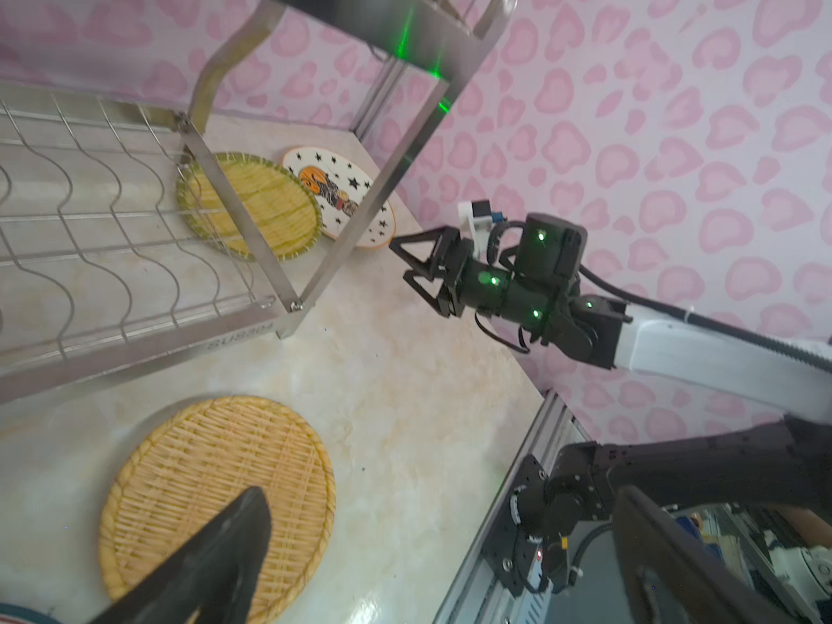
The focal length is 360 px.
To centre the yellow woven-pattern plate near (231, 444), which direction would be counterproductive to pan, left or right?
Right.
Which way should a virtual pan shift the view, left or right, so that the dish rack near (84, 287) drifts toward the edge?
Right.
